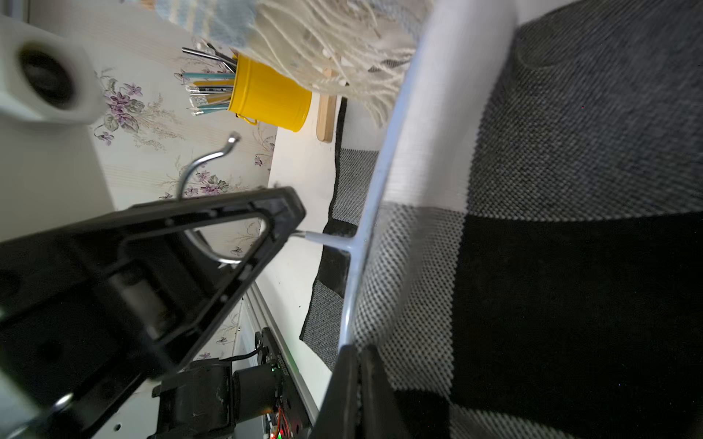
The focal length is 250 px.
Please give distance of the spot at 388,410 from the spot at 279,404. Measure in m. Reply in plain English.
Just about 0.373 m.
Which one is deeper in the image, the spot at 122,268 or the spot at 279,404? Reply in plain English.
The more distant is the spot at 279,404.
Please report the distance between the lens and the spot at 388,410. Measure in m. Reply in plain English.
I'd say 0.065 m.
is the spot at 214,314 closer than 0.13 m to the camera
Yes
